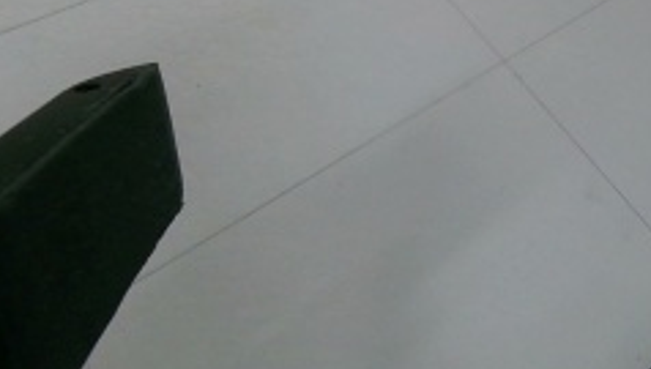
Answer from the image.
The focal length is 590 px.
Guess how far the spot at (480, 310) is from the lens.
Approximately 17.2 centimeters.
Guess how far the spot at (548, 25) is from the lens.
Approximately 21.5 centimeters.
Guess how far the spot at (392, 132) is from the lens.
Approximately 19.4 centimeters.
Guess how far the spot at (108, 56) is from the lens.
Approximately 19.9 centimeters.
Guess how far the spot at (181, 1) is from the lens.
Approximately 20.9 centimeters.
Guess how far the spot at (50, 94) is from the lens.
Approximately 19.0 centimeters.
